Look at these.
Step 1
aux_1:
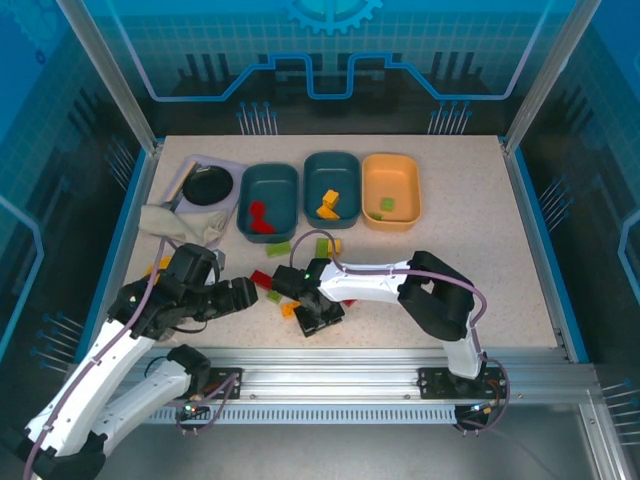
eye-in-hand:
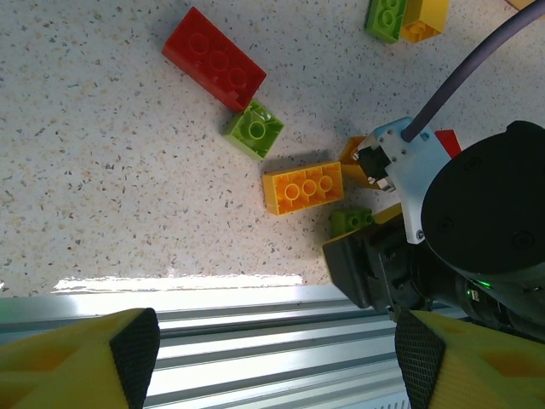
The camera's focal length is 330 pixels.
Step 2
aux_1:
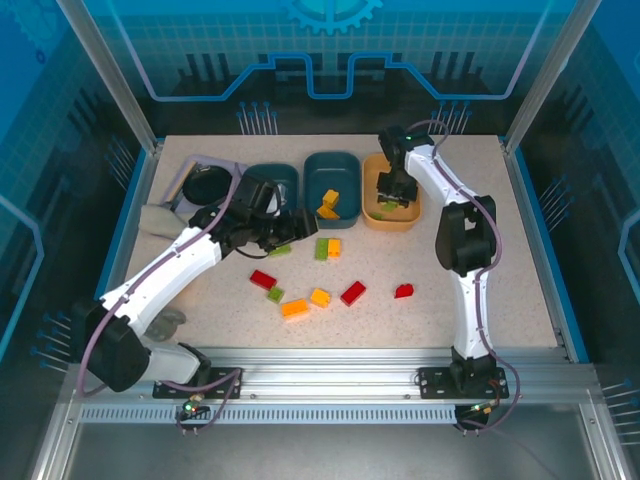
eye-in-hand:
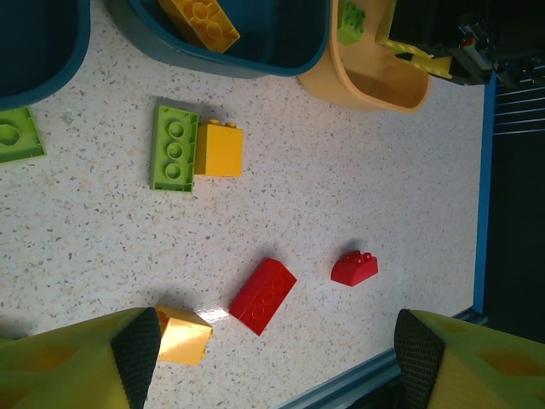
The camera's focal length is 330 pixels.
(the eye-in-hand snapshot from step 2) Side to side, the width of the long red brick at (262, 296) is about 39 millimeters.
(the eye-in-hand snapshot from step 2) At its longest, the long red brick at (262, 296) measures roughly 63 millimeters.
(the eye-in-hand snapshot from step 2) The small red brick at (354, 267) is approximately 38 millimeters in width.
